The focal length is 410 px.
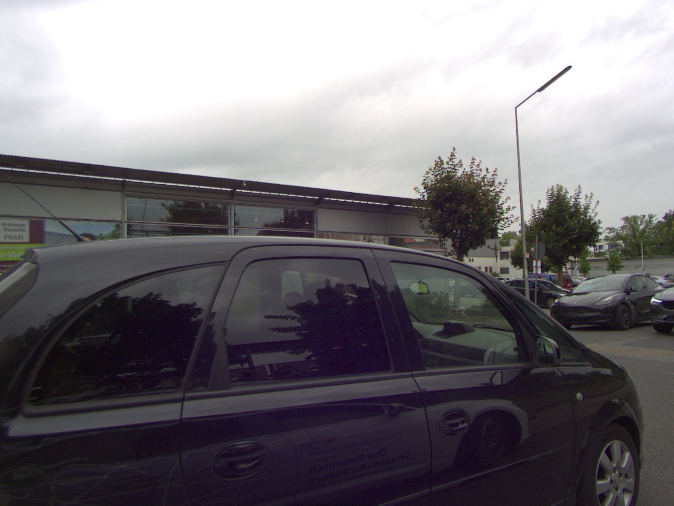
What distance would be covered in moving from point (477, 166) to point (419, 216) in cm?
313

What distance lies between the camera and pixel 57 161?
13.1 metres

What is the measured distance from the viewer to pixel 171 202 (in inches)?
623

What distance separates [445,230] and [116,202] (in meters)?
12.8

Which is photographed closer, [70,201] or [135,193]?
[70,201]

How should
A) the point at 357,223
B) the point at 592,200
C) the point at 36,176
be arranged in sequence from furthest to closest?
1. the point at 592,200
2. the point at 357,223
3. the point at 36,176

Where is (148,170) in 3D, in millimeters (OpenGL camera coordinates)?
(-6386, 2675, -14094)

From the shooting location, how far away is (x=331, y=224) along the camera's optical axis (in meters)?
18.5

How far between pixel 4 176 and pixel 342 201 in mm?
12102

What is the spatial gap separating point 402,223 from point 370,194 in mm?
2871

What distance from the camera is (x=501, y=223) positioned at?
1796cm

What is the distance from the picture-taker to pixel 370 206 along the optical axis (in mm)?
19484

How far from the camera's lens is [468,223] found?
1667 cm

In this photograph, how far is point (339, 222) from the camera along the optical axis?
18632mm

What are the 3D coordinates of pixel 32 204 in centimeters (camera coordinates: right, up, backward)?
(-956, 145, -1302)

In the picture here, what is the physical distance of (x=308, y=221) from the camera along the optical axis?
21488 millimetres

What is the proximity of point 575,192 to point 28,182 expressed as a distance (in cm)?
2596

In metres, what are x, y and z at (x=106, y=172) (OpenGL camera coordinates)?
(-7.68, 2.58, -13.83)

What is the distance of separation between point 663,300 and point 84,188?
1719 cm

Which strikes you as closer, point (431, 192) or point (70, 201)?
point (70, 201)

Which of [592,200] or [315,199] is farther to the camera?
[592,200]

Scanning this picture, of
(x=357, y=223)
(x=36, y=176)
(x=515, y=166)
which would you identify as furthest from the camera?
(x=357, y=223)

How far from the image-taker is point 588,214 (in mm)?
22702
